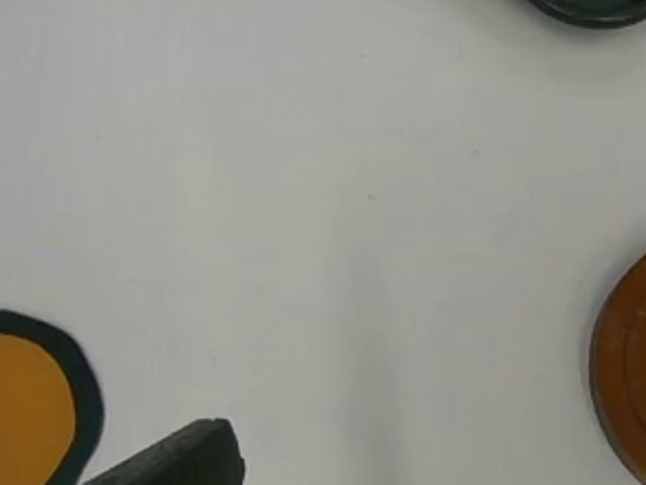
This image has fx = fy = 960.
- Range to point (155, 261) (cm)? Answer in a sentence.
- The camera is 35.7 cm from point (155, 261).
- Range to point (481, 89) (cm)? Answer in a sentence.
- The camera is 37.1 cm from point (481, 89).
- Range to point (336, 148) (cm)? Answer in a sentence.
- The camera is 36.7 cm from point (336, 148).
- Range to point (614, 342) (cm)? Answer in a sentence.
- The camera is 32.6 cm from point (614, 342).
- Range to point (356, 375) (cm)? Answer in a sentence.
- The camera is 33.9 cm from point (356, 375).
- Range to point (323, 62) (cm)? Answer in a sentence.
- The camera is 37.9 cm from point (323, 62).
